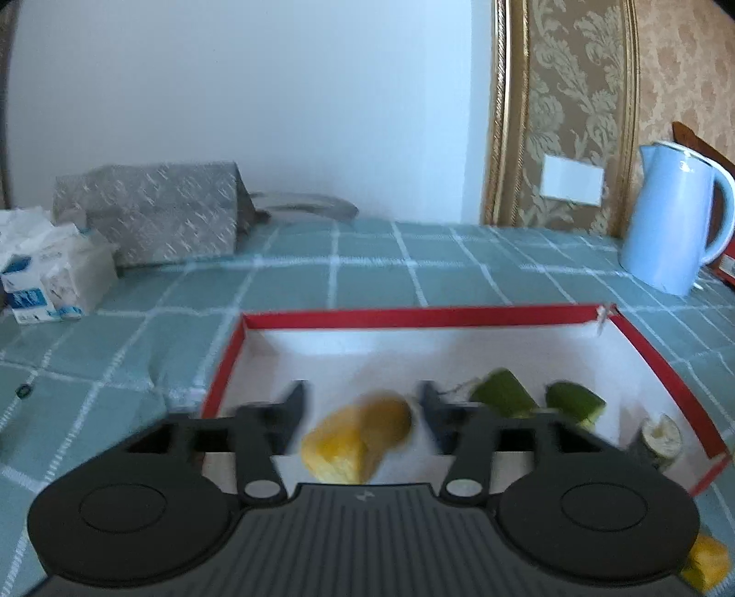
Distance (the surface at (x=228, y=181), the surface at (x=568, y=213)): 66 cm
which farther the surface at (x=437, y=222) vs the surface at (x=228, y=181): the surface at (x=437, y=222)
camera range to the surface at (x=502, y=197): 60 cm
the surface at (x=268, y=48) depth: 51 cm
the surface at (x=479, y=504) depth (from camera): 6 cm
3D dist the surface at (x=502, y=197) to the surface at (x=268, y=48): 54 cm
